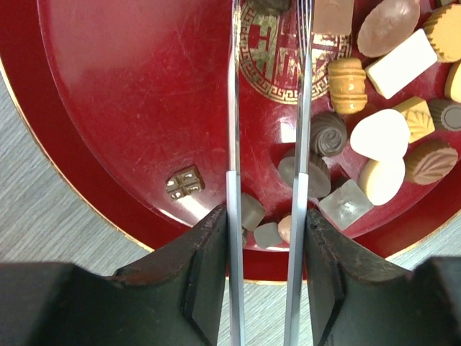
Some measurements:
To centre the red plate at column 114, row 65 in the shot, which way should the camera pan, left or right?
Left.
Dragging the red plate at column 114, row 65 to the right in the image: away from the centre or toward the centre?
Toward the centre.
